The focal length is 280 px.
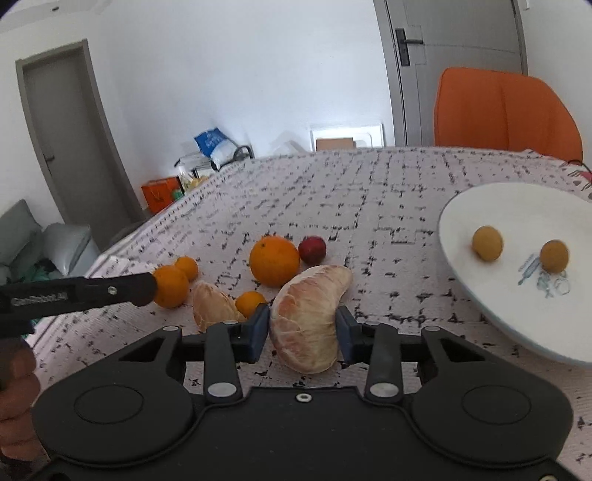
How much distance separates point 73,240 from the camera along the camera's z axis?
42.36 inches

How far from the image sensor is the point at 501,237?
0.565 feet

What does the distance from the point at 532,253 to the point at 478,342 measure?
10.8 cm

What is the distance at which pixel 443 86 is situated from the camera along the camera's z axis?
538mm

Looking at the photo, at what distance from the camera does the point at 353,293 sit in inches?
7.82

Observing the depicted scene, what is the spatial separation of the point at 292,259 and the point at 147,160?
8.488 ft

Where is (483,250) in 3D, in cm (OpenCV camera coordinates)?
(13.5, 0.4, 17.8)

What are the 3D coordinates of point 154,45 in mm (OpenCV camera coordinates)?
(-1181, -1565, 1505)

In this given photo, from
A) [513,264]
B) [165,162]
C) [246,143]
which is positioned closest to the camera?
[513,264]

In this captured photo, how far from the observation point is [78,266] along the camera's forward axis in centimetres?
109.5

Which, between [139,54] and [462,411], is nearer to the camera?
[462,411]

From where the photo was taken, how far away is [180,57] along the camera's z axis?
1548mm

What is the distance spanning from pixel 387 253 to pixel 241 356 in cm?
16.9

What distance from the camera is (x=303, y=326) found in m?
0.12

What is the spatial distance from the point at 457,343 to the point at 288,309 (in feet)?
0.25

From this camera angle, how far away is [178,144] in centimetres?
202.2

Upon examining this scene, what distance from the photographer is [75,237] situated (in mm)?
1092

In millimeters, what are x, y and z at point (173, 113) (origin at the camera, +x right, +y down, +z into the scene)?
(-1049, -1055, 1855)

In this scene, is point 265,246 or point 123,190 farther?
point 123,190

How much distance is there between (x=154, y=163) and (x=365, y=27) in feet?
6.77

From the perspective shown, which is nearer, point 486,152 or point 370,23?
point 486,152

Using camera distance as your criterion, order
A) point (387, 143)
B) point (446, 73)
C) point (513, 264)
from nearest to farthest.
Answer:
point (513, 264)
point (446, 73)
point (387, 143)

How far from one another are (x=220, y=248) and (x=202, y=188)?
0.24 metres
